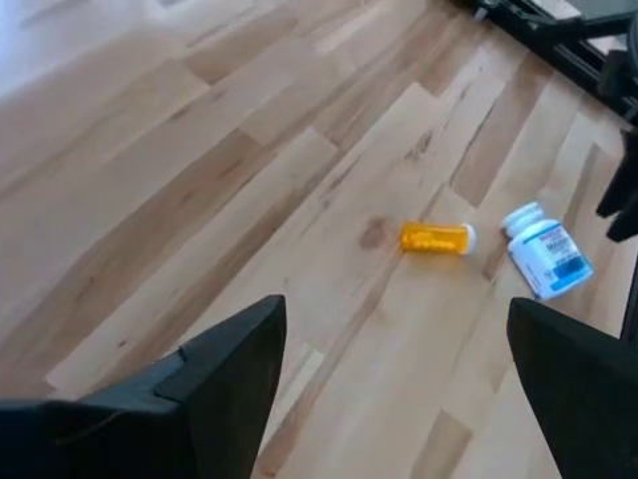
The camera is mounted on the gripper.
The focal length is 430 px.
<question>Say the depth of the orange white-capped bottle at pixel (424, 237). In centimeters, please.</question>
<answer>37</answer>
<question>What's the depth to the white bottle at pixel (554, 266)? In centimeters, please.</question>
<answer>37</answer>
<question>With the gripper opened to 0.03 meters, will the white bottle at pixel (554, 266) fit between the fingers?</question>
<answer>no</answer>
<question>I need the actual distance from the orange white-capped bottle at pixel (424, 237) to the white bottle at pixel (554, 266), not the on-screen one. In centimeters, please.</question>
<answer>12</answer>
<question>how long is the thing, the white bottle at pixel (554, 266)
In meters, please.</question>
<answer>0.08</answer>
